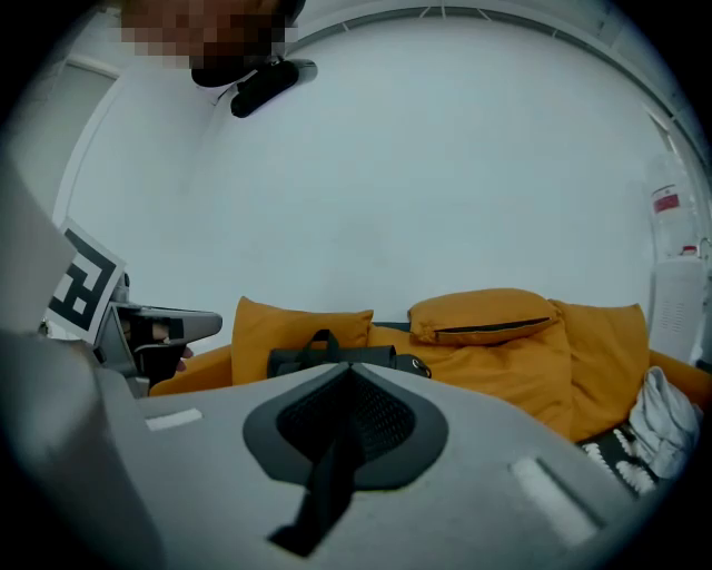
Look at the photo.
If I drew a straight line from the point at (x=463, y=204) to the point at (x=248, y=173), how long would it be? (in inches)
approx. 40.6 in
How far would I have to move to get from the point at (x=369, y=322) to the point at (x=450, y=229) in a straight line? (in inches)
approx. 14.3 in
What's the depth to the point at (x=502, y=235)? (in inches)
approx. 15.8 in
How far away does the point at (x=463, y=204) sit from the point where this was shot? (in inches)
approx. 17.3 in
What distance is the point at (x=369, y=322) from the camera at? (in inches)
approx. 16.2 in
